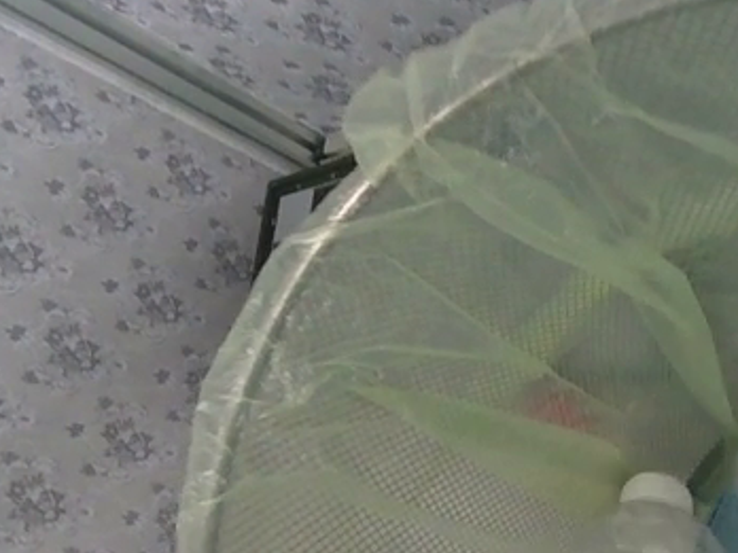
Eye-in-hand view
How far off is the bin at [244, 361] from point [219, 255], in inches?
19.0 inches
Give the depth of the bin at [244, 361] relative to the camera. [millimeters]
253 millimeters
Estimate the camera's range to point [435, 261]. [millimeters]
262 millimeters
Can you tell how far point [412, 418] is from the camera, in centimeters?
29.3 centimeters
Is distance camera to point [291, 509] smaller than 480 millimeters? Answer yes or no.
yes
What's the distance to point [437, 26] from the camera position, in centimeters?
59.8 centimeters
